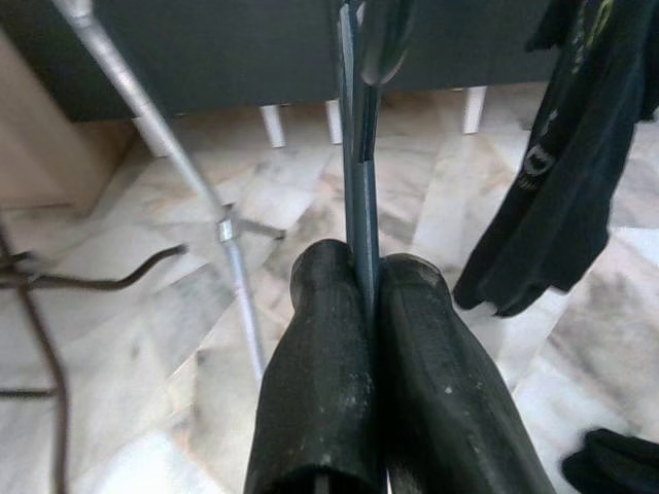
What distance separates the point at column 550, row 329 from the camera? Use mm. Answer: 857 mm.
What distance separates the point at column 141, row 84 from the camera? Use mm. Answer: 488 mm.
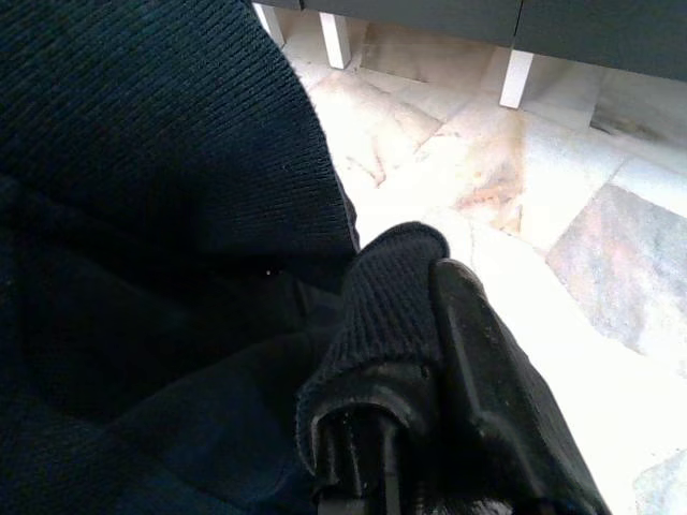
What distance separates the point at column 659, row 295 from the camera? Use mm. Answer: 702 mm.
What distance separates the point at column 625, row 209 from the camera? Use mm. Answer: 775 mm.
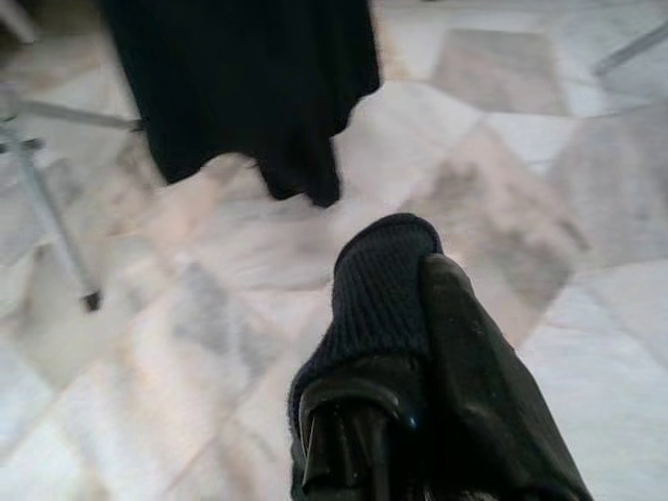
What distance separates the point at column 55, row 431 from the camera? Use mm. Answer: 737 mm.
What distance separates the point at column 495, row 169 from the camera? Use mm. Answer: 848 mm.
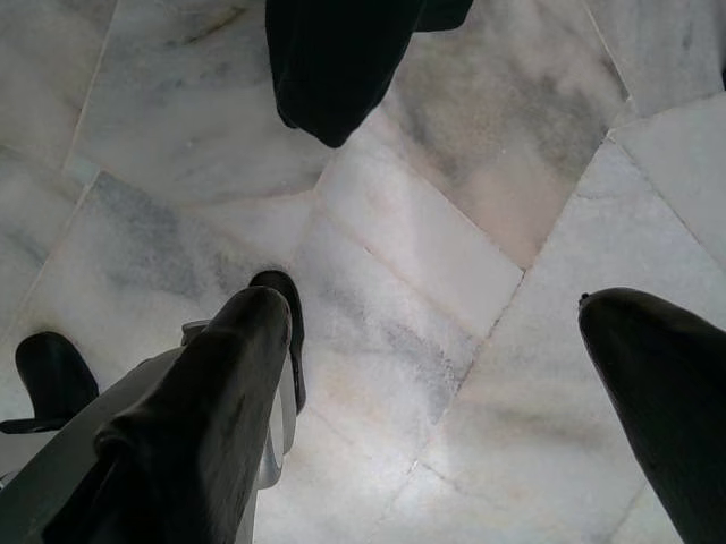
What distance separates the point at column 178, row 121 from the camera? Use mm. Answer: 585 mm.
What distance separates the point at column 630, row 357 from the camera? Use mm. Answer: 82 mm.
